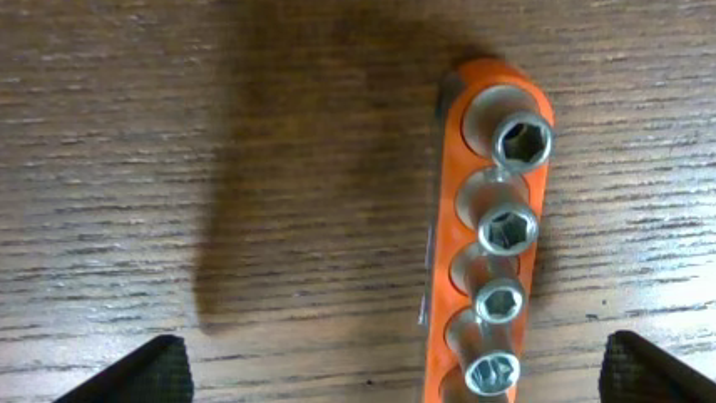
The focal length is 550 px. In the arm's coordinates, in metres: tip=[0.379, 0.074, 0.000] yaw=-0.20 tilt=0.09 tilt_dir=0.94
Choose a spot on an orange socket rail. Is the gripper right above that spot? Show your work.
Orange socket rail: at (485, 74)
Where the gripper would land: (393, 322)
Gap right in the image ≈ 0.013 m
Gap up in the image ≈ 0.050 m
Image right, in the arm's axes = (cos(yaw), sin(yaw)) = (cos(-0.20), sin(-0.20)) = (0.980, -0.199)
Image up, in the arm's axes = (-sin(yaw), cos(yaw)) = (0.199, 0.980)
Move = gap right × image right + gap up × image up = 0.013 × (0.980, -0.199) + 0.050 × (0.199, 0.980) = (0.023, 0.046) m
New position = tip + move = (0.379, 0.074) + (0.023, 0.046) = (0.402, 0.120) m
Length of the move = √(0.023² + 0.046²) = 0.051 m
Lined up (within 0.02 m)? 0.051 ≥ 0.02, so no
